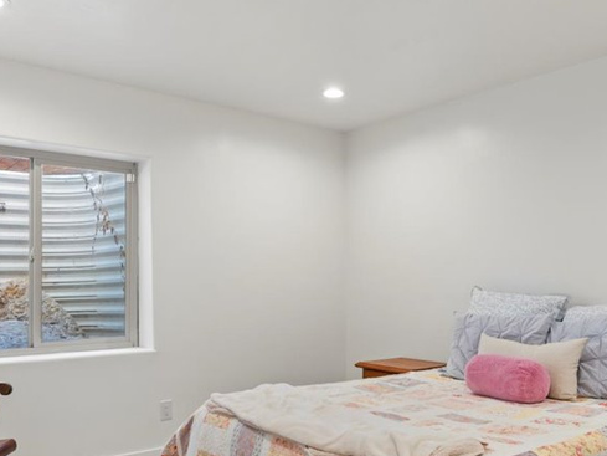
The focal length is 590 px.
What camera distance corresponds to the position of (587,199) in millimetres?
3325

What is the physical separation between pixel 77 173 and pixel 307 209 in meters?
1.67

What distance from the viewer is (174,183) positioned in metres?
4.17

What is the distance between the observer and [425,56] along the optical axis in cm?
345

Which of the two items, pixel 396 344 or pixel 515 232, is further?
pixel 396 344

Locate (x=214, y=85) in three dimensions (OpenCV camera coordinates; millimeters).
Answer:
(-556, -905, 4013)

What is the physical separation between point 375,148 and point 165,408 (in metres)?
2.52

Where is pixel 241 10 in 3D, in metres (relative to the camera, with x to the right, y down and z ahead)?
(-0.28, -1.01, 2.95)

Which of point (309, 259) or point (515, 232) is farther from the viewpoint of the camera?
point (309, 259)

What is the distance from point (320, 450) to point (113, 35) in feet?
7.91

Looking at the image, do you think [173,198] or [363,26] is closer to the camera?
[363,26]

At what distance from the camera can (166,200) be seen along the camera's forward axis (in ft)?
13.6

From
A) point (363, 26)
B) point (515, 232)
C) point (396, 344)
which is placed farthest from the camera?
point (396, 344)

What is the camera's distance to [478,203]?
3.95 metres

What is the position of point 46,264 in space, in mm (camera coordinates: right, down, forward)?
(-1612, 245, 3945)

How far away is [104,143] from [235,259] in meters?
1.15

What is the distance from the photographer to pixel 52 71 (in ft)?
12.5

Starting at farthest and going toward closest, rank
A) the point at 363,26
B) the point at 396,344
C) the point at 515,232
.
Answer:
the point at 396,344
the point at 515,232
the point at 363,26

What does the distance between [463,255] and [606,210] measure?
3.38 feet

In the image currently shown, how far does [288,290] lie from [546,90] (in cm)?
233

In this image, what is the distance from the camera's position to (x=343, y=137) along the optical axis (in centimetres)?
512

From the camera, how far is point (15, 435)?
344cm

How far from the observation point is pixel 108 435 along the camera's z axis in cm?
374
